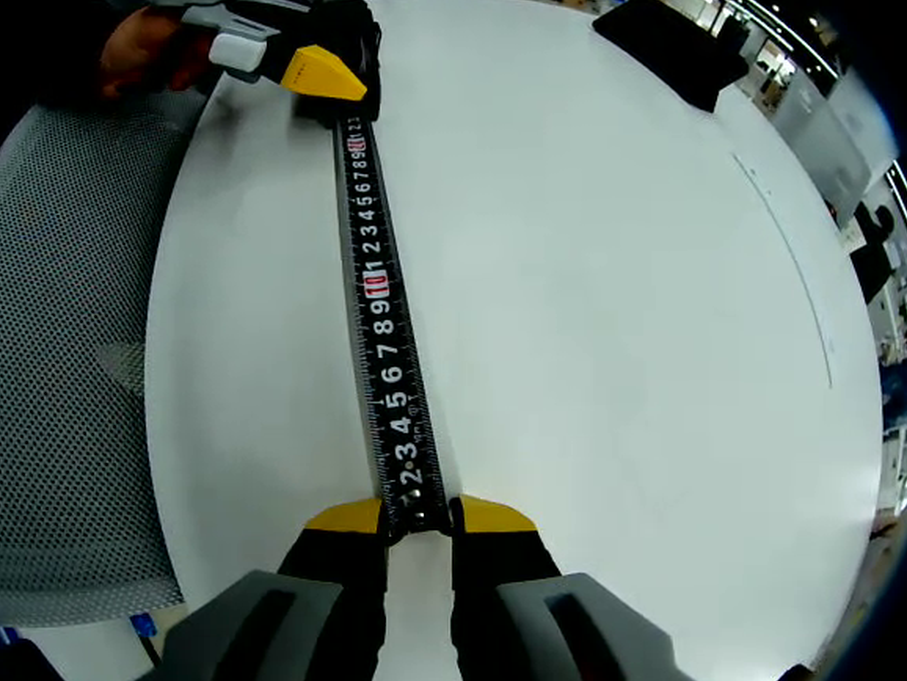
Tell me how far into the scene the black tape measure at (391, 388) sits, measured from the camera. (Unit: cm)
12.0

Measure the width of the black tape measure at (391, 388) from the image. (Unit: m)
0.022

